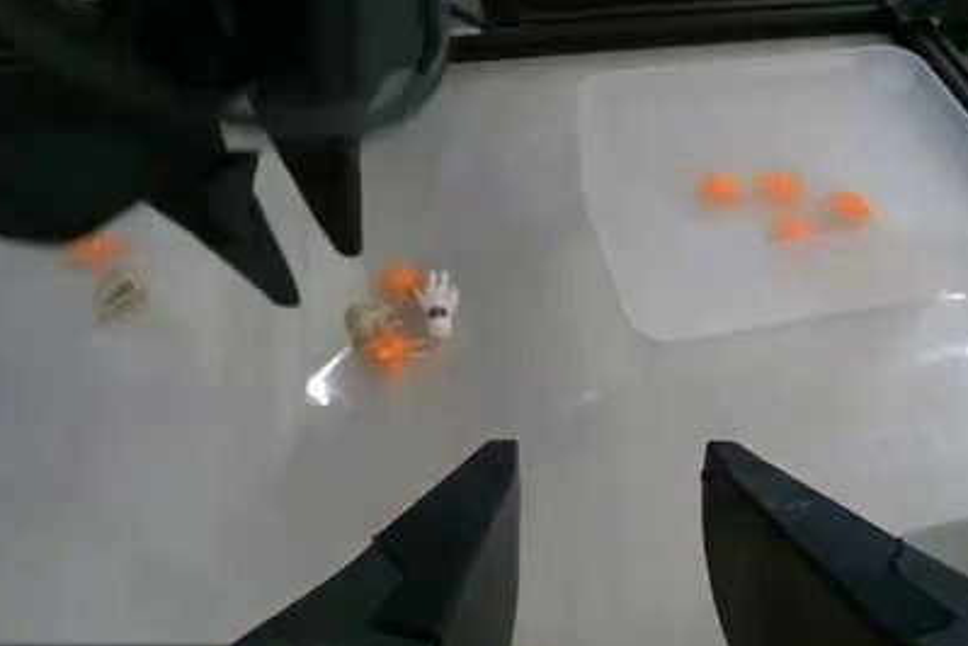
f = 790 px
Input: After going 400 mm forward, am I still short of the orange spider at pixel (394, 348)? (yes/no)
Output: no
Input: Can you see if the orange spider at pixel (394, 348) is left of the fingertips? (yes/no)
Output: yes
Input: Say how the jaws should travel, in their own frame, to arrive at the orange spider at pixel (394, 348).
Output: 84 mm left; 69 mm down; 242 mm forward
